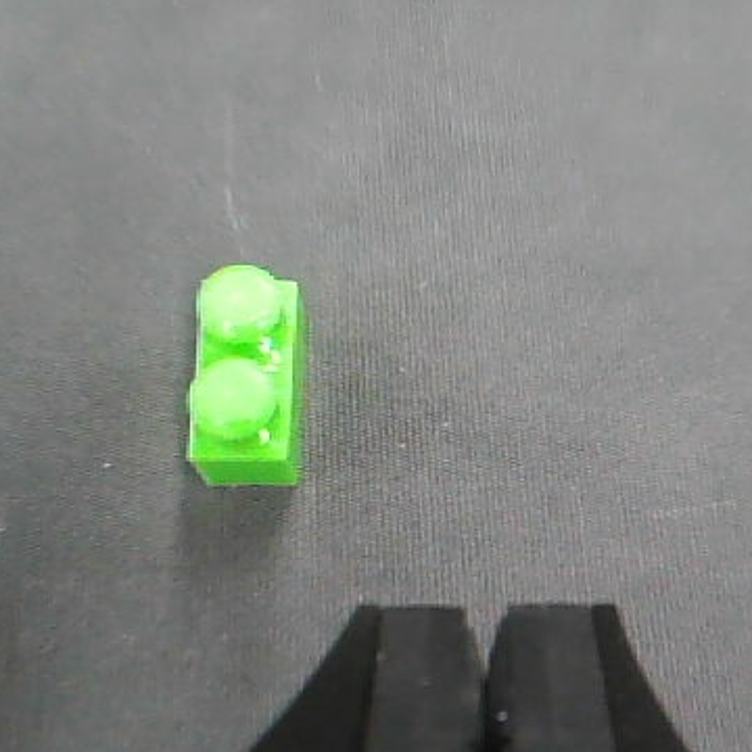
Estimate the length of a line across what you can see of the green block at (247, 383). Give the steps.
Real size ≈ 7.3 cm
Opposite edges: (243, 484), (252, 265)
Size in the image = √((252 - 243)² + (484 - 265)²) = 219 px
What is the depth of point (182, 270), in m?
0.378
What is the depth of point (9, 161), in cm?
38.8
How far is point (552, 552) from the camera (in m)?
0.355
